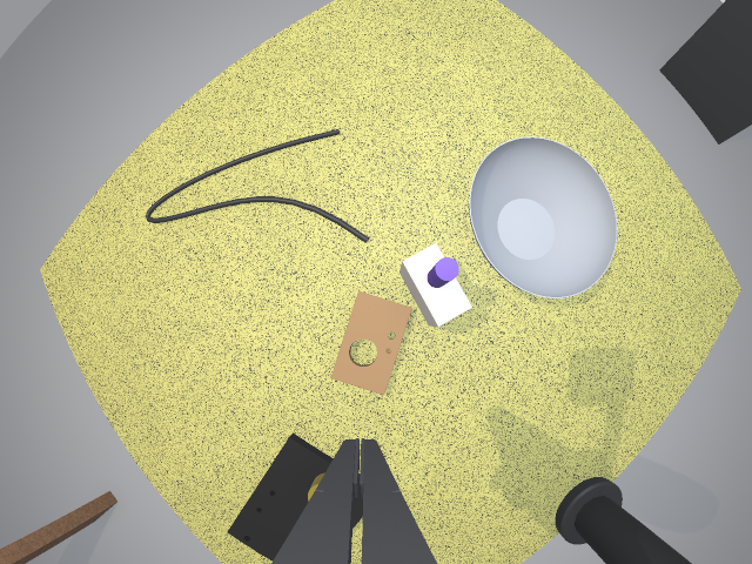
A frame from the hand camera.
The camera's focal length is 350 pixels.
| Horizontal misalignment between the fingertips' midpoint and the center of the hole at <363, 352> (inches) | 0.9 |
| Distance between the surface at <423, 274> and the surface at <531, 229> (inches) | 6.0 |
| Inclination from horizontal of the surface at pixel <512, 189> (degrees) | 41 |
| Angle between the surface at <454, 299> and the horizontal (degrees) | 0 |
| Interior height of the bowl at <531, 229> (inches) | 2.3 |
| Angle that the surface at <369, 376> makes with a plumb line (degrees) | 90 |
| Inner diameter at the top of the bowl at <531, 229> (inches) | 6.1 |
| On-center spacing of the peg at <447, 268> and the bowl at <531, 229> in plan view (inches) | 5.0 |
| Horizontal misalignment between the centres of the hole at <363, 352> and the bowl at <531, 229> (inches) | 8.5 |
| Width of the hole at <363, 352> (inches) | 1.1 |
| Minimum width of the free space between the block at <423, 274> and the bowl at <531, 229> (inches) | 1.3 |
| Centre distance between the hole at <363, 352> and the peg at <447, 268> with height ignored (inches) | 3.6 |
